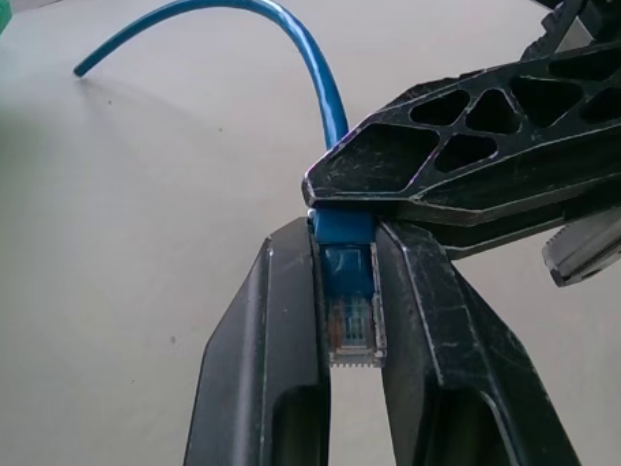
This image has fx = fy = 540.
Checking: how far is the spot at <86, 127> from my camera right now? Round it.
Somewhere near 8 inches.
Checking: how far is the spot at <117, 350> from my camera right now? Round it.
Somewhere near 6 inches.
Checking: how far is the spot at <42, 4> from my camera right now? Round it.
Somewhere near 11 inches.
